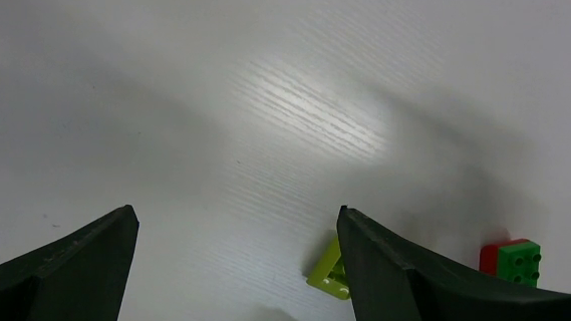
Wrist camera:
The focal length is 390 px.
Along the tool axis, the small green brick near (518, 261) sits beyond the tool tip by 5.8 cm.
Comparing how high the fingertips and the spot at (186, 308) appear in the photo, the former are higher.
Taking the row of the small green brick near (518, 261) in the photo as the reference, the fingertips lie above it.
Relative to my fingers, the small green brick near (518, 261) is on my right.
